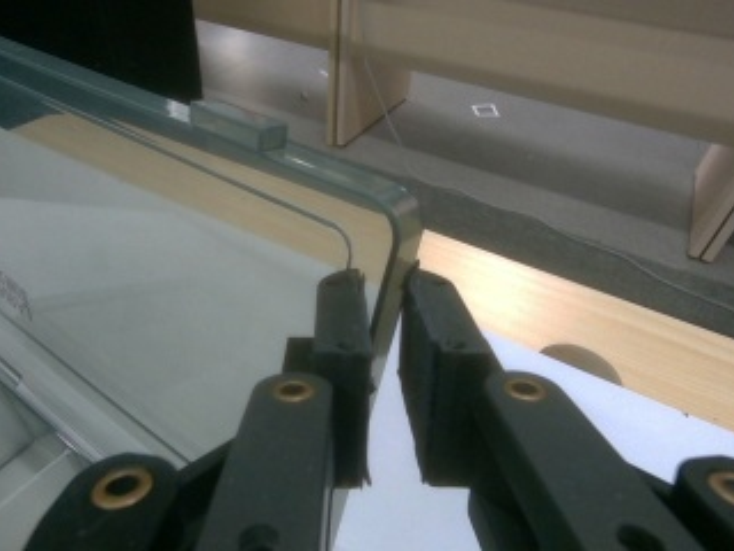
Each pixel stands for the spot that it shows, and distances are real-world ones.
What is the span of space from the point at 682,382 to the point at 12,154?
360 millimetres

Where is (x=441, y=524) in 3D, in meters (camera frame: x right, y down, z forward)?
(0.031, 0.104, 0.210)

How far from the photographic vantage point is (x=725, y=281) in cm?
140.5

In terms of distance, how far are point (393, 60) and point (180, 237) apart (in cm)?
154.7

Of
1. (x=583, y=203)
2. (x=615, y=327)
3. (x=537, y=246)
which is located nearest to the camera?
(x=615, y=327)

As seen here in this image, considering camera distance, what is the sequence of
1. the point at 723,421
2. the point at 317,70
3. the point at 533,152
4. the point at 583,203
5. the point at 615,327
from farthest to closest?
the point at 317,70
the point at 533,152
the point at 583,203
the point at 615,327
the point at 723,421

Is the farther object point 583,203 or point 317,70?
point 317,70

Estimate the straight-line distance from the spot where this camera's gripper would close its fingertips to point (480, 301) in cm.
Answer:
24.1

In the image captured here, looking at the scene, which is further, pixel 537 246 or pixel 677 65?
pixel 537 246

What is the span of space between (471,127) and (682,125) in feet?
2.65

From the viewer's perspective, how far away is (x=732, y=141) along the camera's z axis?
1.28 metres

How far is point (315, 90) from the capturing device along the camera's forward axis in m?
2.13

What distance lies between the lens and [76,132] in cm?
16.6

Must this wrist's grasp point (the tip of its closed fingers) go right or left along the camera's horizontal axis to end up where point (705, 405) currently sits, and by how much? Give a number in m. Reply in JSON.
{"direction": "right", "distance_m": 0.189}

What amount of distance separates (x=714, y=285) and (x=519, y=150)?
78.7cm

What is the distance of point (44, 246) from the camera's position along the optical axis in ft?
0.64

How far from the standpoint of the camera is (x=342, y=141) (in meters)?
1.80

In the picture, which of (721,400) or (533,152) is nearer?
(721,400)

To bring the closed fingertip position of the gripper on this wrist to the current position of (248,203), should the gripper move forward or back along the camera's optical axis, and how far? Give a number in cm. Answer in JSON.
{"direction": "forward", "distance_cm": 2.9}

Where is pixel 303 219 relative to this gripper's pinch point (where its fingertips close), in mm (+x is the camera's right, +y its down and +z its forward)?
(-18, -21, 17)

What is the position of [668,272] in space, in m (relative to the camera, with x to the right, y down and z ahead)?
(0.831, -0.009, 1.425)

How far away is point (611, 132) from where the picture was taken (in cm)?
205.9

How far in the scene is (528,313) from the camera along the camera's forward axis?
338 mm

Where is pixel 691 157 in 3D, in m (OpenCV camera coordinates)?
(1.222, -0.447, 1.951)

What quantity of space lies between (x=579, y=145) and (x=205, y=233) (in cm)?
204.4

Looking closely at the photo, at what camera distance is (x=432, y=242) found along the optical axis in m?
0.39

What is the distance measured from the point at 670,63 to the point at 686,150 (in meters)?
0.90
